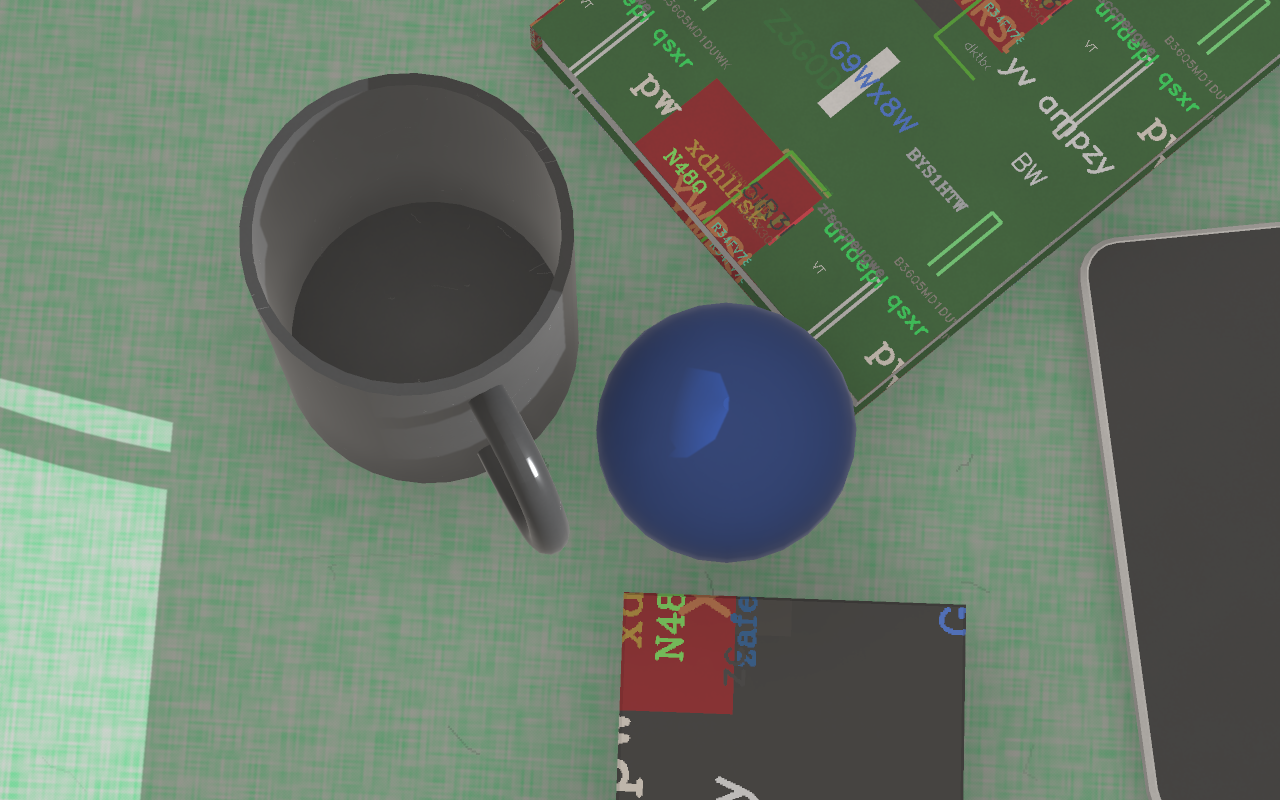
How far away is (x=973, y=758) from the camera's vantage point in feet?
2.841

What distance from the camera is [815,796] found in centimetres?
83.6

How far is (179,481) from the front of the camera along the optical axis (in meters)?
0.881

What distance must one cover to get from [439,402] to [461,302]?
0.101 m

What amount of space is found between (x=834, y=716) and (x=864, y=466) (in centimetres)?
7.6

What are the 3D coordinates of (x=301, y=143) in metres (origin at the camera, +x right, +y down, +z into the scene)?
(-0.082, -0.062, 0.804)

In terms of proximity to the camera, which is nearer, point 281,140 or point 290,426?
point 281,140

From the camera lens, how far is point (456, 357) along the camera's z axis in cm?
88.5

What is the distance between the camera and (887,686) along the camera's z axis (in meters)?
0.843

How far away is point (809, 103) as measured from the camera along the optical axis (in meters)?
0.885

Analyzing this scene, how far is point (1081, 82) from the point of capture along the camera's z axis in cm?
88.7

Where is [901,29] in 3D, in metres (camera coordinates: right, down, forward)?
(0.070, -0.100, 0.890)

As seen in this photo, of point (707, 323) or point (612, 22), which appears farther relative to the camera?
point (612, 22)

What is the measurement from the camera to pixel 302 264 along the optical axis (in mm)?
877

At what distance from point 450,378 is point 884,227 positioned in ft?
0.499

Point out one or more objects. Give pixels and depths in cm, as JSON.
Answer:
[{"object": "ball", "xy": [726, 432], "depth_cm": 81.7}]

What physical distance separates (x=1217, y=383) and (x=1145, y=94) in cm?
8.0
